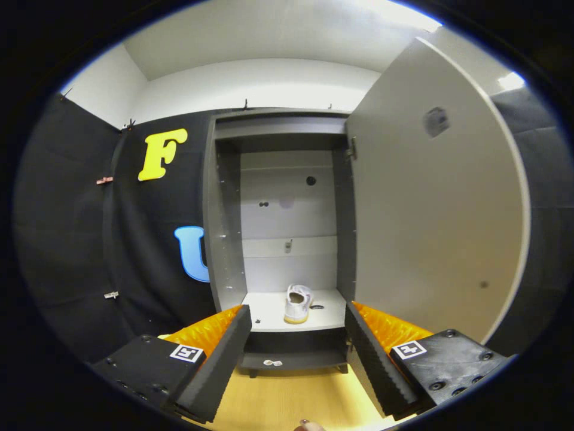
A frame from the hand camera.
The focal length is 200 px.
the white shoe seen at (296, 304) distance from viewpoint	463 mm
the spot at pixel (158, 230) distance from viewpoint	734 mm
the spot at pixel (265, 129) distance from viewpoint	418 mm
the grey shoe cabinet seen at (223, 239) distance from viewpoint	474 mm
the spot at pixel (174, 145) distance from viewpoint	763 mm
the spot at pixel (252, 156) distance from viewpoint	692 mm
